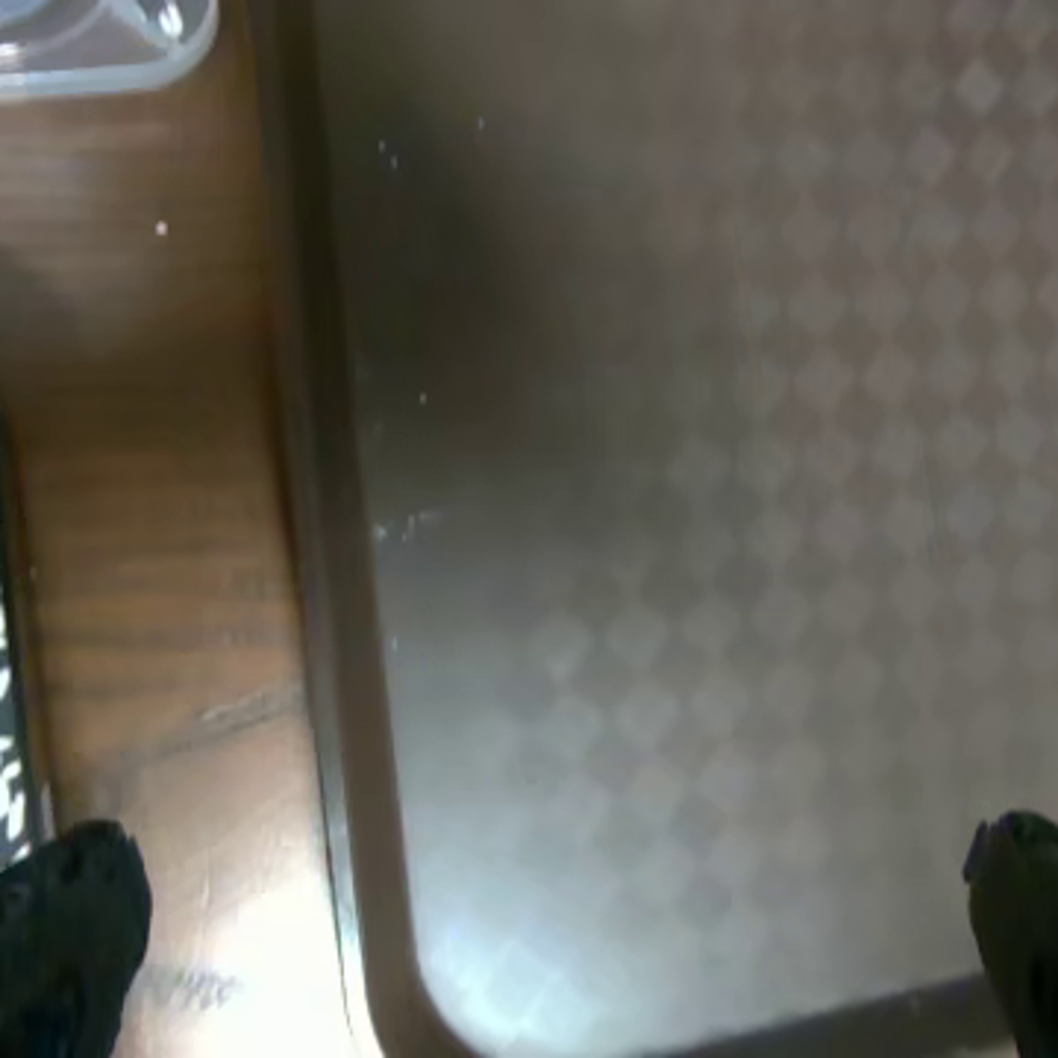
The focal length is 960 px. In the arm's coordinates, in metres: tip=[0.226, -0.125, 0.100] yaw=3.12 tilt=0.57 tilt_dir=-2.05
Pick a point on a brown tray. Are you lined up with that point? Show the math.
Brown tray: pixel (853, 351)
Spot straight below the gripper: (404, 715)
Gap right in the picture: about 0.104 m
Gap up in the picture: about 0.083 m
Picture right, in the arm's axes = (cos(yaw), sin(yaw)) = (cos(3.12), sin(3.12)) = (-1.000, 0.022)
Picture up, in the arm's axes = (-sin(yaw), cos(yaw)) = (-0.022, -1.000)
Move = gap right * picture right + gap up * picture up = 0.104 * (-1.000, 0.022) + 0.083 * (-0.022, -1.000) = (-0.106, -0.081) m
Target = tip + move = (0.226, -0.125) + (-0.106, -0.081) = (0.120, -0.206) m
Length of the move = sqrt((-0.106)^2 + (-0.081)^2) = 0.133 m
Lined up (within 0.02 m)? 0.133 >= 0.02, so no
